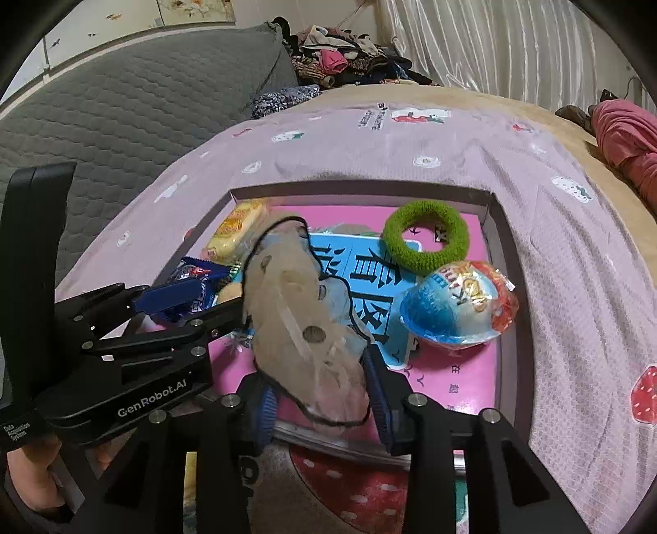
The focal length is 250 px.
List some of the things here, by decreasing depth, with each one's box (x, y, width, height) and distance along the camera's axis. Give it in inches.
1. yellow snack package: [202, 200, 65, 66], 8.8 in
2. green fuzzy ring: [382, 200, 87, 76], 8.0 in
3. pink box lid: [210, 205, 288, 237], 5.0 in
4. blue plastic-wrapped egg: [400, 261, 118, 88], 4.4 in

